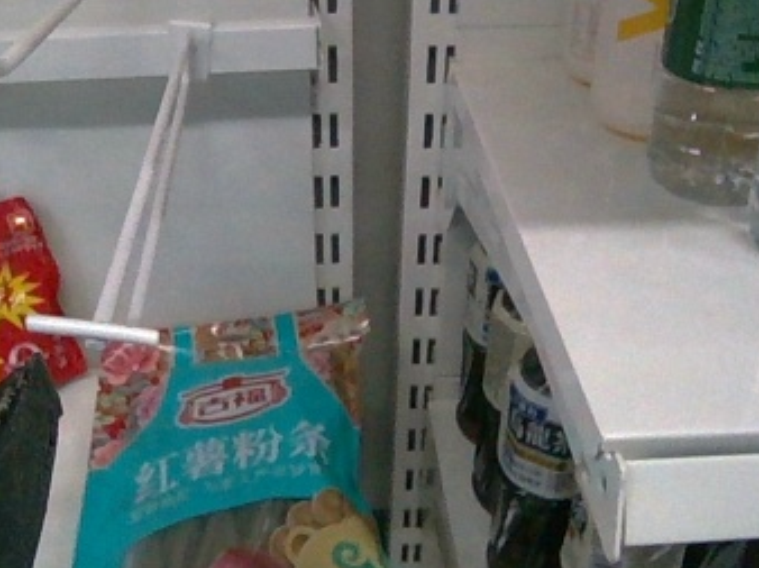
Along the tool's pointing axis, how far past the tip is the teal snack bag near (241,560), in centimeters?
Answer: 24.3
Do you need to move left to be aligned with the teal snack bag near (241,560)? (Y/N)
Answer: Y.
